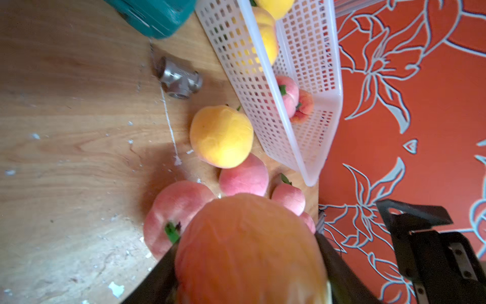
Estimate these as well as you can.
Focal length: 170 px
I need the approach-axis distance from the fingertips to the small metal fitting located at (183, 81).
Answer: approximately 0.181 m
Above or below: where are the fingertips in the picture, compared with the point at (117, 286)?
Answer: above
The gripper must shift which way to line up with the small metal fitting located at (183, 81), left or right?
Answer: left
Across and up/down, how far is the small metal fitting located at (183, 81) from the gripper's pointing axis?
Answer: left by 0.085 m; up by 0.058 m
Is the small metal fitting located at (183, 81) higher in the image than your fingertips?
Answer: yes
